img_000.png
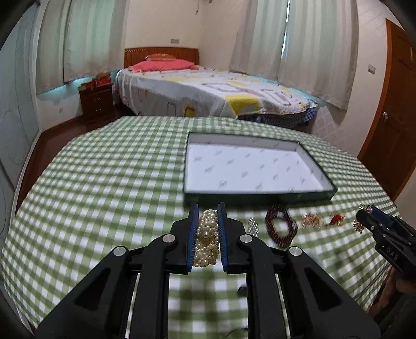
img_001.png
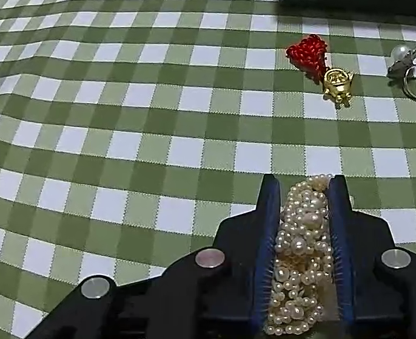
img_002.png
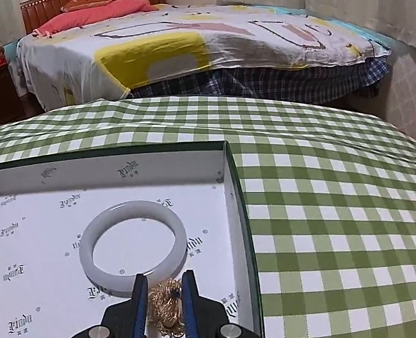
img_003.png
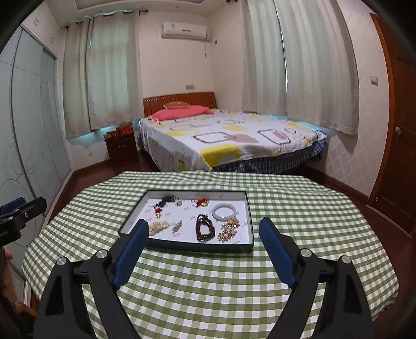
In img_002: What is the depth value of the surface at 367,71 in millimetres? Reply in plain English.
Roughly 1004 mm.
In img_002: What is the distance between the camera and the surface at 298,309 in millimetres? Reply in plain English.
Roughly 128 mm from the viewpoint.
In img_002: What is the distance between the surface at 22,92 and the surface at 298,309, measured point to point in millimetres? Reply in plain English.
About 2421 mm, straight-line.
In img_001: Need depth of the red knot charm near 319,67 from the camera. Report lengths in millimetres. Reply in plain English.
About 166 mm.
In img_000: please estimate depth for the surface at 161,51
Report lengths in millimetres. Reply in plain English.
1979 mm or so.
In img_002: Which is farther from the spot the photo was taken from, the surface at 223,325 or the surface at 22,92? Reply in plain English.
The surface at 22,92.
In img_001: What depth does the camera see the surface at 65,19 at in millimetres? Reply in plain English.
Depth: 219 mm.
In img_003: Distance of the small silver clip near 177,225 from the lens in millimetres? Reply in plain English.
About 413 mm.
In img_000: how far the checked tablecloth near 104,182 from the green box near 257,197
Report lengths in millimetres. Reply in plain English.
They're about 291 mm apart.
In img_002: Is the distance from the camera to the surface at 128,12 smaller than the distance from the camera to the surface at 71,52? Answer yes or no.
no
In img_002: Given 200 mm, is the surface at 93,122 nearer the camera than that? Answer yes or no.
no
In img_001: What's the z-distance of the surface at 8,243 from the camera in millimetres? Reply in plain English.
I'd estimate 148 mm.
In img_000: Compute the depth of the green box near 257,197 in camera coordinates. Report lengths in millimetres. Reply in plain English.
Around 251 mm.
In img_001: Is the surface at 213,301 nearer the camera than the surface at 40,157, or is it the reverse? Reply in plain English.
The surface at 213,301 is the nearer one.
